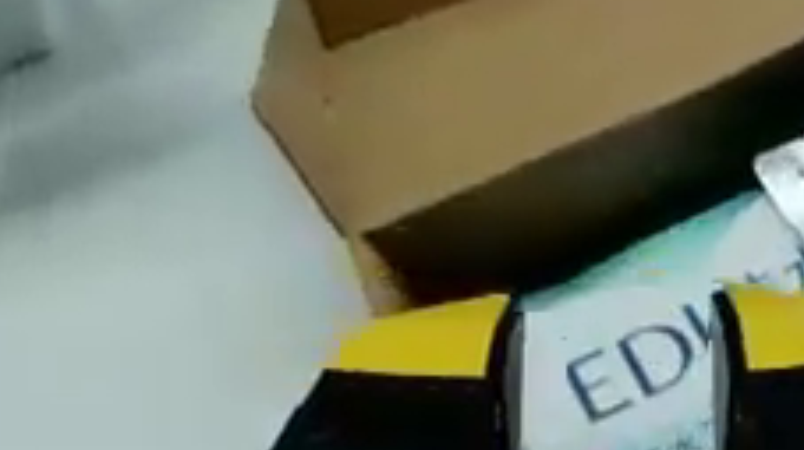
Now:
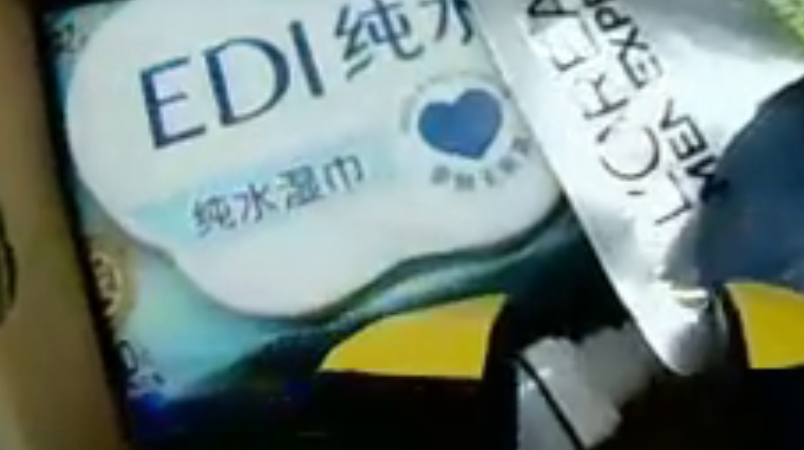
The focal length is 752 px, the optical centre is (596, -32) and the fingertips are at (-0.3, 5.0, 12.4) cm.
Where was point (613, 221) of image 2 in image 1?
out of view
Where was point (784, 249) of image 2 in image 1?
out of view
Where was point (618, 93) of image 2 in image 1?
out of view
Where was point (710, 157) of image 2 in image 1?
out of view
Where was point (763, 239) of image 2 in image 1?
out of view
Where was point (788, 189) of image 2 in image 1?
out of view
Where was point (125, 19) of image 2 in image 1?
[531, 321]
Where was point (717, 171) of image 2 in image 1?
out of view
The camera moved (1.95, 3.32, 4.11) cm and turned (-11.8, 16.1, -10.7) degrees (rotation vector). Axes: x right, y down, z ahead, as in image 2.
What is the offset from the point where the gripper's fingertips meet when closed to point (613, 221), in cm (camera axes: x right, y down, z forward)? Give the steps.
In image 1: out of view, so can't triangulate
Depth ~ 12.9 cm
Right of the camera ~ 0.3 cm
Down from the camera ~ 4.5 cm
Offset = (right, down, depth) - fingertips = (0.3, 4.5, 12.9) - (-0.3, 5.0, 12.4) = (0.6, -0.5, 0.5) cm
Between the fingers? yes
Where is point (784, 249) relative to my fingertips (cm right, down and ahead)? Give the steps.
In image 1: out of view, so can't triangulate
Depth ~ 13.1 cm
Right of the camera ~ 3.5 cm
Down from the camera ~ 5.3 cm
Offset = (right, down, depth) - fingertips = (3.5, 5.3, 13.1) - (-0.3, 5.0, 12.4) = (3.8, 0.3, 0.7) cm
Between the fingers? maybe
